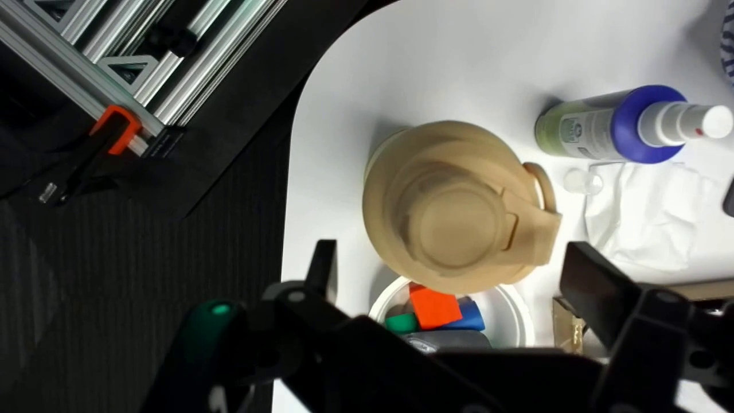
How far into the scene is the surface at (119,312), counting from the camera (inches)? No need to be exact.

48 inches

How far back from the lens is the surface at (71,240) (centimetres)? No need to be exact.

118 centimetres

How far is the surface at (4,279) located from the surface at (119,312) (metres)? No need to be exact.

0.33 metres

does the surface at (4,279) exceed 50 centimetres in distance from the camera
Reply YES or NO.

YES

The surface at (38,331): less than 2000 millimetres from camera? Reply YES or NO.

YES

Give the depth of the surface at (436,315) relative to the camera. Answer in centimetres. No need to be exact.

39 centimetres

